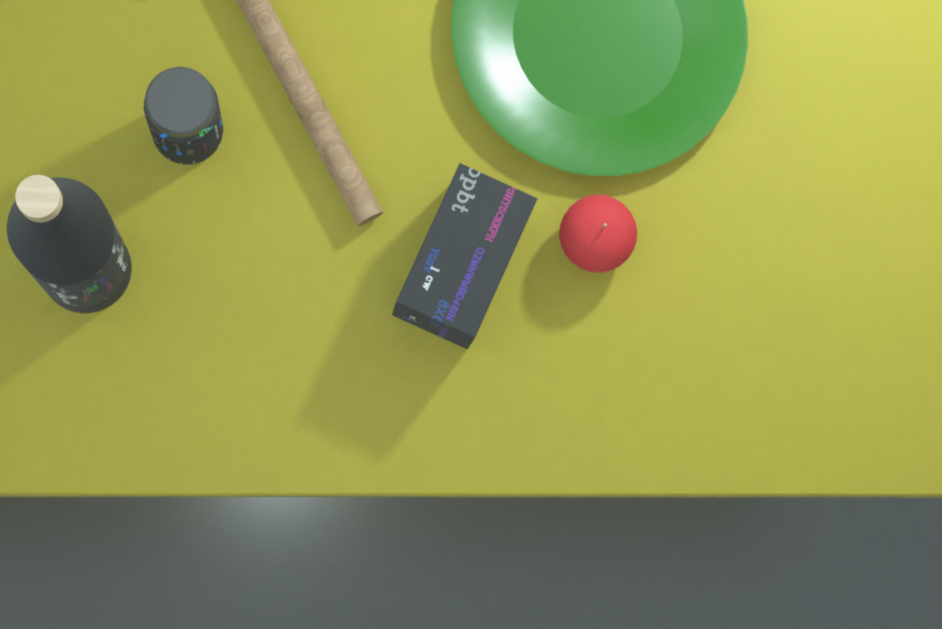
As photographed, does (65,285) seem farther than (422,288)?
No

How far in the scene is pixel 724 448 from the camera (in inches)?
66.02

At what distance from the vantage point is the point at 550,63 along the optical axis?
1.708 m

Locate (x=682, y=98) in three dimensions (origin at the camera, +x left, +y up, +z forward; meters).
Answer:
(-0.183, 0.187, 1.708)

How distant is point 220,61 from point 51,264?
0.313m

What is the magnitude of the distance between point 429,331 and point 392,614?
76.8cm

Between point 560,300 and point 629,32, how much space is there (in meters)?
0.244

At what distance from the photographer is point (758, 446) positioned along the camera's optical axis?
168.0 cm

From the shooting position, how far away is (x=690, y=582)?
7.827 feet

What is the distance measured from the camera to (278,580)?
7.696 ft

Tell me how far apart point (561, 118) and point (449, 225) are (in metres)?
0.164

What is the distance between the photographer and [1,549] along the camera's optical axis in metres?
2.325

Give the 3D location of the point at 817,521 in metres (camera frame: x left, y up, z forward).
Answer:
(-0.423, -0.252, 2.409)

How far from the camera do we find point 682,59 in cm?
171.8

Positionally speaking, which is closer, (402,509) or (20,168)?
(20,168)

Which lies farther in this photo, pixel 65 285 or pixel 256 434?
pixel 256 434

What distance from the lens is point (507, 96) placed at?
169.3cm
